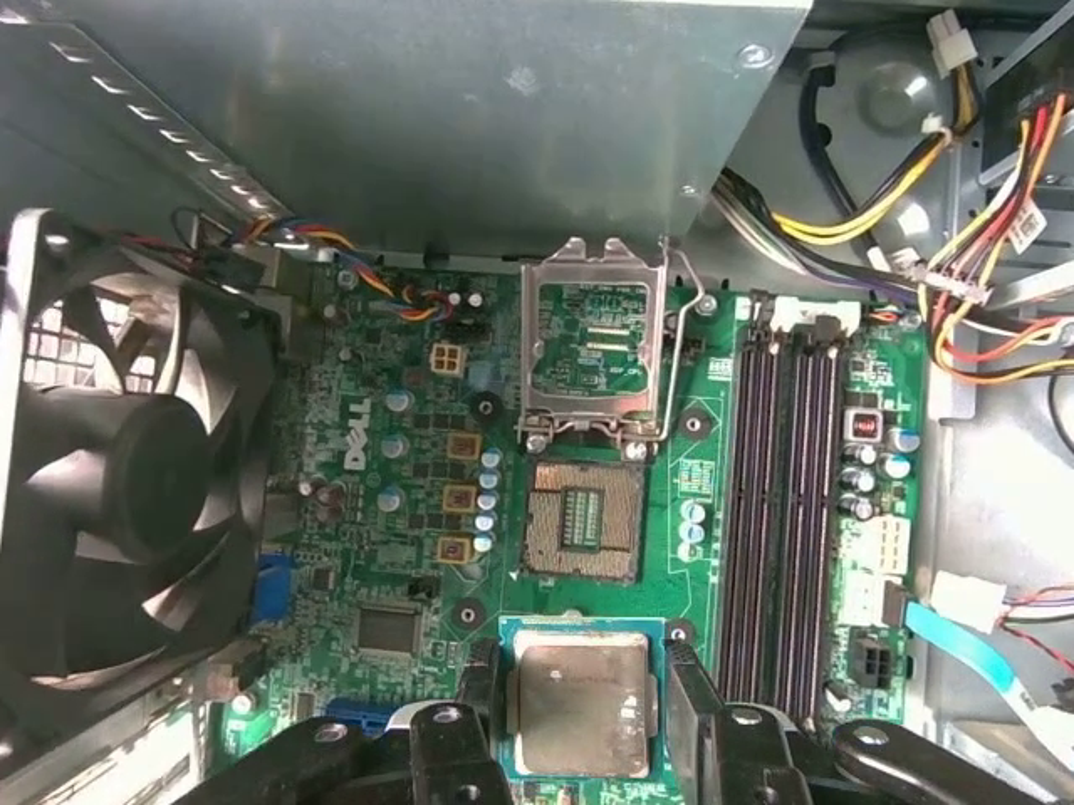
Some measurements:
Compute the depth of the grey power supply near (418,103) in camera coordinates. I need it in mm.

~140 mm.

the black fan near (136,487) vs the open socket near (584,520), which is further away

The open socket.

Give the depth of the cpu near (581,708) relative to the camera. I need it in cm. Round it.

~15 cm.

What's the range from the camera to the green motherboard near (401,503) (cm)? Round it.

~24 cm.

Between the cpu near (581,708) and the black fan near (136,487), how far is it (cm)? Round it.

~11 cm.

